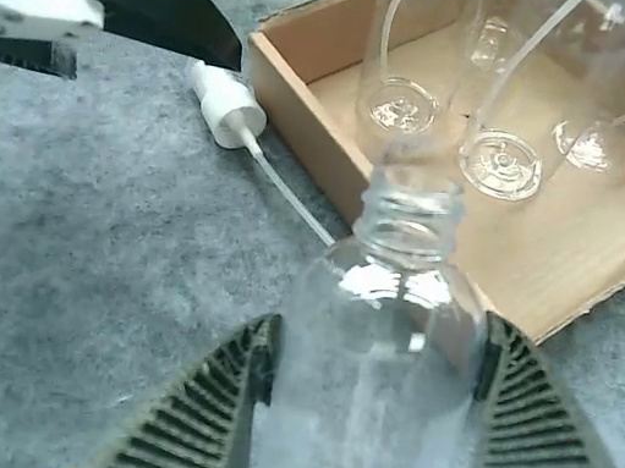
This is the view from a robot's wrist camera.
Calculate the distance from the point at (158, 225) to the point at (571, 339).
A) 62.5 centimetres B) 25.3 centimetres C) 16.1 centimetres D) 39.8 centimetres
C) 16.1 centimetres
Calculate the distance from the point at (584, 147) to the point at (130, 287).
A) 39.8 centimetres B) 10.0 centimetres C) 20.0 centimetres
C) 20.0 centimetres
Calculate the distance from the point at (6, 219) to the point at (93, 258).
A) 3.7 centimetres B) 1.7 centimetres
A) 3.7 centimetres
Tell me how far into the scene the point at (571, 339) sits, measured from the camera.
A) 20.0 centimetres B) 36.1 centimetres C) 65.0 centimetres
A) 20.0 centimetres
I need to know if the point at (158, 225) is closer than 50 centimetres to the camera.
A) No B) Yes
B) Yes
